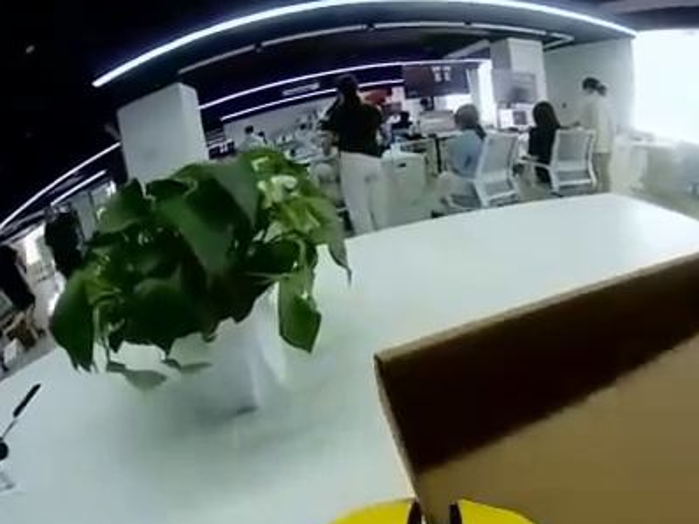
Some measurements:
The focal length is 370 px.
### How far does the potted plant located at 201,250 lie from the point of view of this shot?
Roughly 10.8in

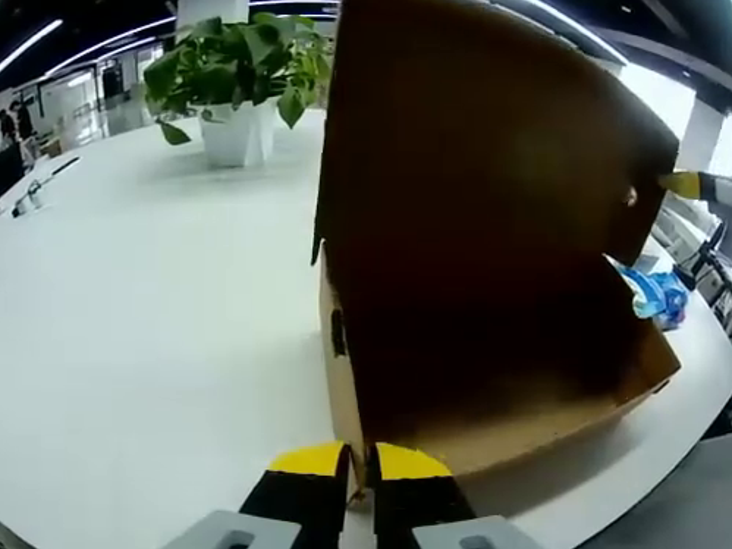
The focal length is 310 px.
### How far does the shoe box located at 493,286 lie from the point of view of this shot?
Roughly 10.2in

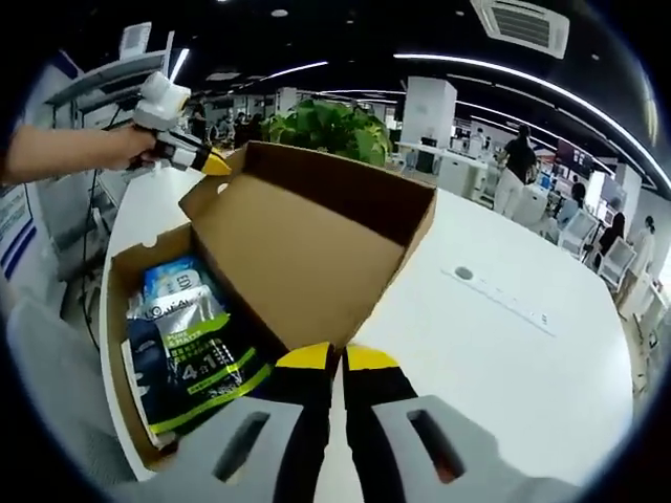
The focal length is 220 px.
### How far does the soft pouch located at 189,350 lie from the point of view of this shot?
Roughly 6.0in

